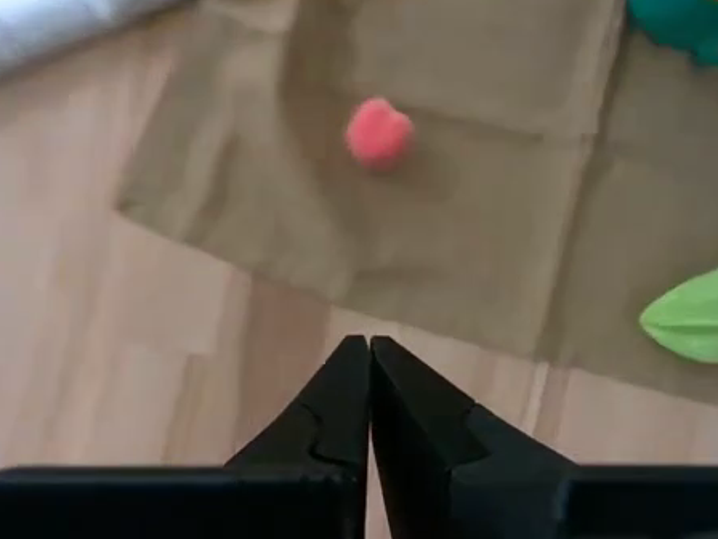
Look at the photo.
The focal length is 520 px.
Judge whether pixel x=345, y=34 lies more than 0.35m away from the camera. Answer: No.
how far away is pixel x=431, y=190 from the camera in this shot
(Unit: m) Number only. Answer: 0.273
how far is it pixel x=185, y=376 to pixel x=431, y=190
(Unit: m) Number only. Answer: 0.160
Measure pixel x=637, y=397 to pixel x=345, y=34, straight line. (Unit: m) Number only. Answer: 0.247
